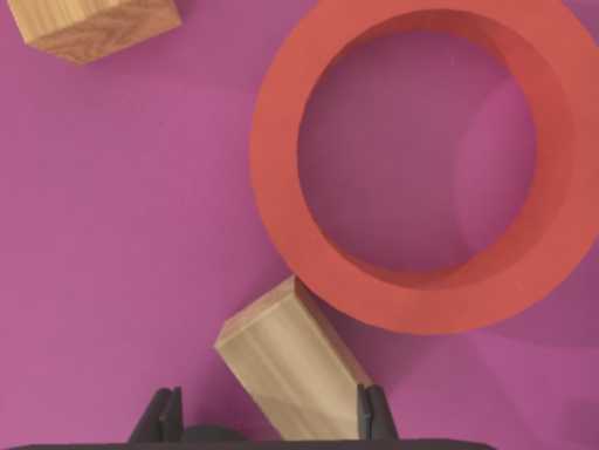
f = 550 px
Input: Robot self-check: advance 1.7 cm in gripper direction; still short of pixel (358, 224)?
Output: yes
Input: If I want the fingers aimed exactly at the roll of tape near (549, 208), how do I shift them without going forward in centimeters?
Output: 8.0 cm to the right and 5.2 cm up
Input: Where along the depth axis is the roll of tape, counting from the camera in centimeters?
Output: 15.7 cm
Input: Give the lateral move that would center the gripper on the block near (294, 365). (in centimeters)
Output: 0.7 cm to the right
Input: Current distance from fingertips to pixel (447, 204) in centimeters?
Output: 8.3 cm
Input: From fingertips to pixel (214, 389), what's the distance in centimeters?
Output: 4.0 cm
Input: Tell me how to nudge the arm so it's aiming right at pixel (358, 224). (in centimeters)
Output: 2.7 cm to the right and 4.5 cm up
